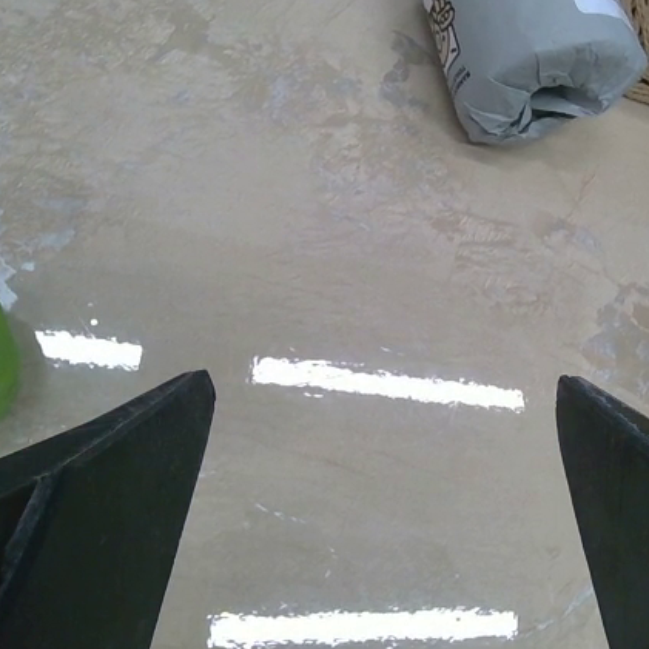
[request] Would the centre of the photo get closer to the grey paper towel roll if the grey paper towel roll were nudged slightly leftward?
[reply] Yes
[request] If you covered the half of the photo that does show the grey paper towel roll, which half would stay visible, right or left?
[reply] Left
